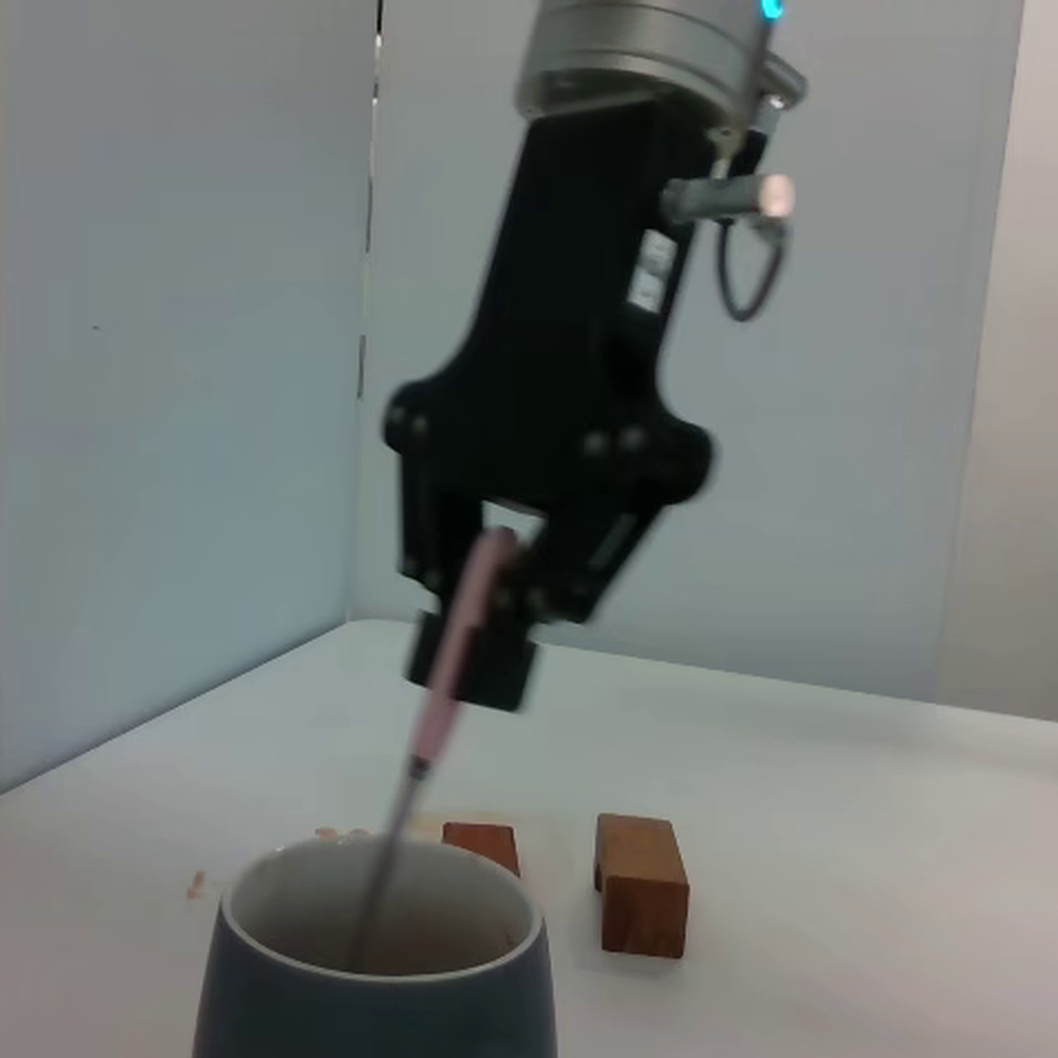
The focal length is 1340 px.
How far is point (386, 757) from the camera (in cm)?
70.3
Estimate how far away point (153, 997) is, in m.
0.455
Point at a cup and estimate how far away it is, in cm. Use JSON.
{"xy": [378, 990], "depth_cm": 29.1}
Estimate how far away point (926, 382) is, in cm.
86.6
